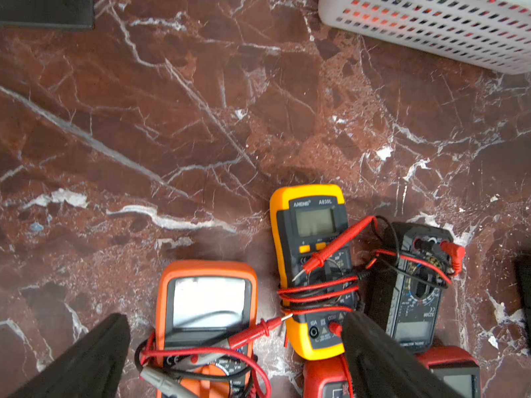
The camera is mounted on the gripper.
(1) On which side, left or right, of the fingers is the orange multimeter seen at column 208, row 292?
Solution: left
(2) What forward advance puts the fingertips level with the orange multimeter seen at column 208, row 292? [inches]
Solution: approximately 2.6 in
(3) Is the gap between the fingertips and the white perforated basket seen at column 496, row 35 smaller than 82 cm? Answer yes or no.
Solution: yes
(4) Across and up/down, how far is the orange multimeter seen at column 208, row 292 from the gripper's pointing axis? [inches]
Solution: 0.8 in left / 2.2 in down
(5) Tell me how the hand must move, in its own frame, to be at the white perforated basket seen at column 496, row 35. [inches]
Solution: 10.1 in right / 4.8 in up / 7.9 in forward
